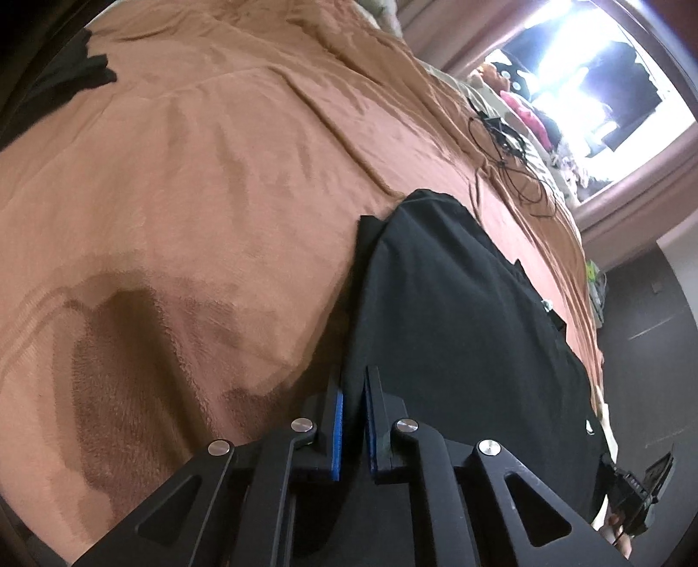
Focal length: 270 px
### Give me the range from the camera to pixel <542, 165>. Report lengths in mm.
926 millimeters

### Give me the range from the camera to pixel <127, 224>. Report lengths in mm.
101 millimeters

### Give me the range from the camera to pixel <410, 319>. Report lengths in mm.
162 millimeters

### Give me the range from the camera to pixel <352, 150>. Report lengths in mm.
255 millimeters

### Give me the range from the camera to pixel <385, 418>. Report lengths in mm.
85 millimeters

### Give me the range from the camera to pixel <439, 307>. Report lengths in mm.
174 millimeters

